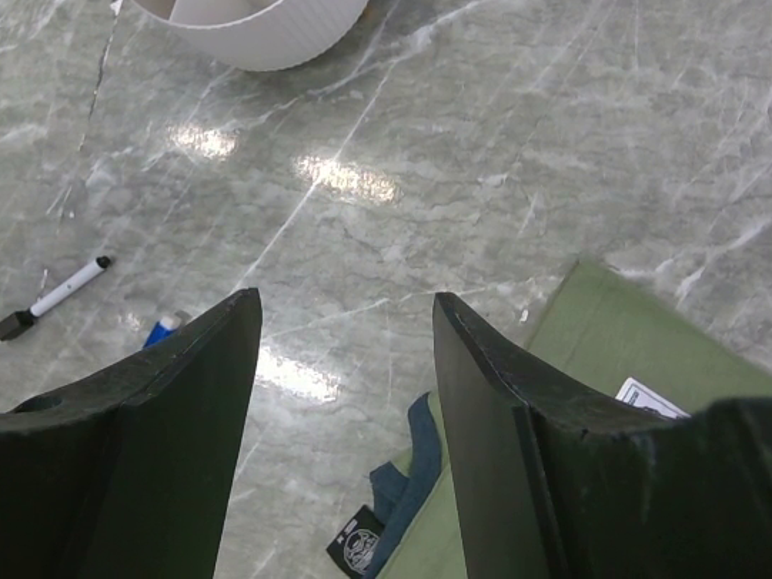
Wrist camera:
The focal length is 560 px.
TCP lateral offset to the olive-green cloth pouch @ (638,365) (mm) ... right: 157
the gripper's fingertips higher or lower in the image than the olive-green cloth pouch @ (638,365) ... higher
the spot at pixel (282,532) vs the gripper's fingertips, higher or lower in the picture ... lower
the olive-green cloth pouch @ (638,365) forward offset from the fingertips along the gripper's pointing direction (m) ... 0.061
